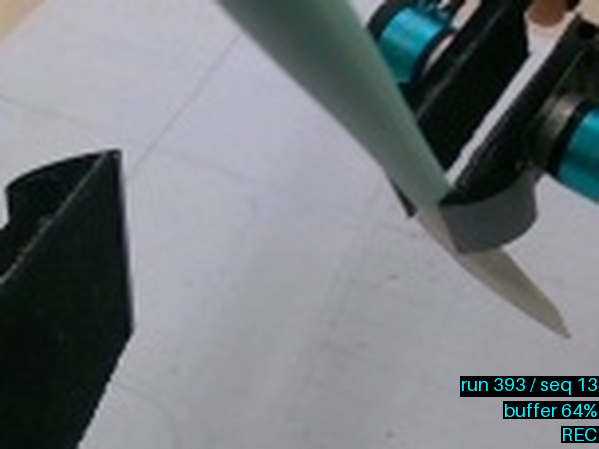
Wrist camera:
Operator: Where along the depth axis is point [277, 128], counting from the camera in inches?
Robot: 19.1
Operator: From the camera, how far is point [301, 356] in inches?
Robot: 15.4
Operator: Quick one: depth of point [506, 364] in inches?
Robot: 15.4
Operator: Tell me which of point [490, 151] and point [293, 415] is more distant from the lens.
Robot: point [293, 415]
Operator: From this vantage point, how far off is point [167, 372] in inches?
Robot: 15.1
